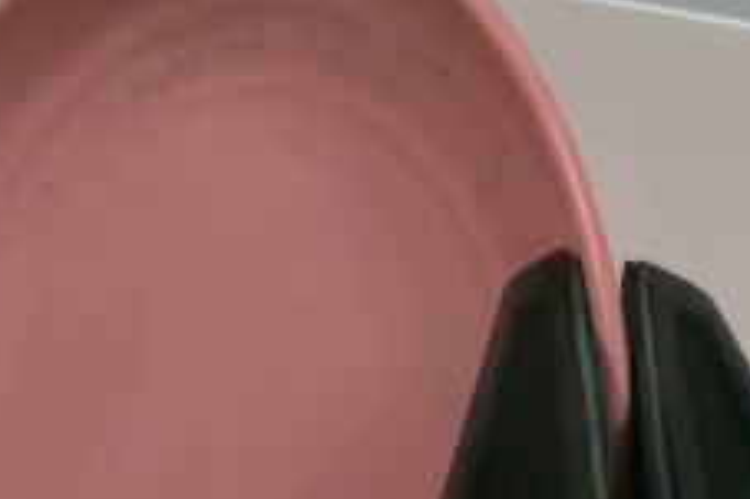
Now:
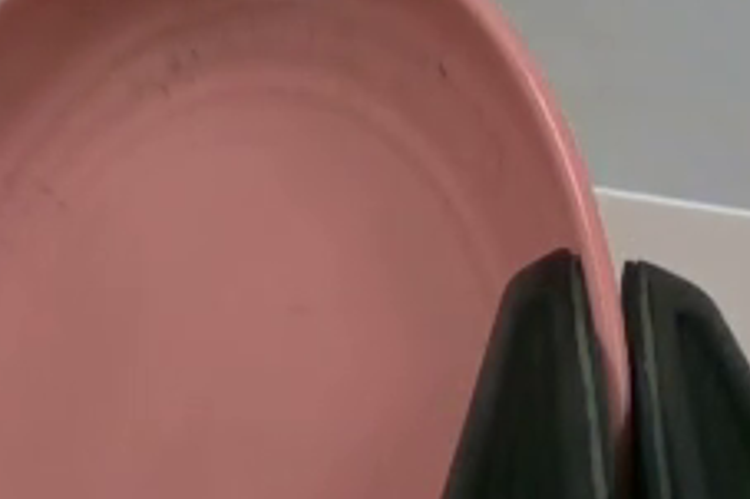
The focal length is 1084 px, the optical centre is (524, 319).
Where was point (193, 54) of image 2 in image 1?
moved
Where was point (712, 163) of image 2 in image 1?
out of view
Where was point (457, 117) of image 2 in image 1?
moved
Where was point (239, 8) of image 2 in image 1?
moved
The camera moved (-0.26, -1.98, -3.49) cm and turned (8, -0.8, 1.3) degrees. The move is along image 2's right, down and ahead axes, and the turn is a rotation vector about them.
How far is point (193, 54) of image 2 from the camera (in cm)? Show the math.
Match in image 1: it moved, so can't triangulate
Depth ≈ 17.3 cm
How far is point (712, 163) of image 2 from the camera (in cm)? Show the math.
Match in image 1: out of view, so can't triangulate
Depth ≈ 71.0 cm
